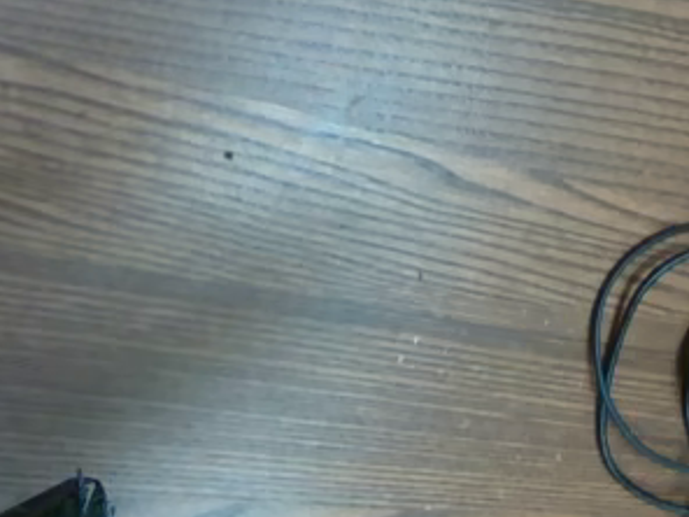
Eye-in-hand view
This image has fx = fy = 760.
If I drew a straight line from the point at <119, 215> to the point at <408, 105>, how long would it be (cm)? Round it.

12 centimetres.

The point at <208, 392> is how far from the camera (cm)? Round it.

32 centimetres.

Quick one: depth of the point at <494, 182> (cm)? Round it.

33 centimetres.

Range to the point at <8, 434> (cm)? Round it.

31 centimetres.

